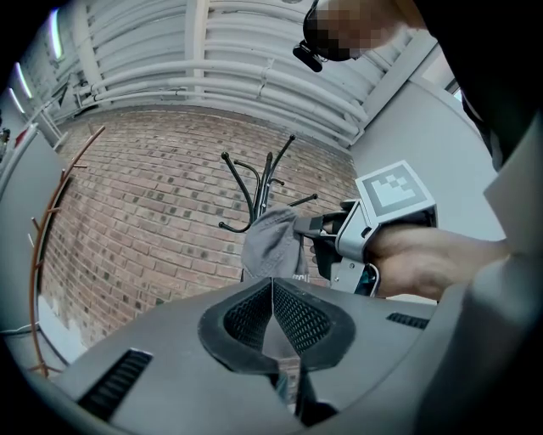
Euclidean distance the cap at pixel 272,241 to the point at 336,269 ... 10.2 cm
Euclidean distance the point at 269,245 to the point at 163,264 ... 61.2 cm
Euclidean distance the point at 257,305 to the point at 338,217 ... 13.9 cm
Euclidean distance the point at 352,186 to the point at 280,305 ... 130.0 cm
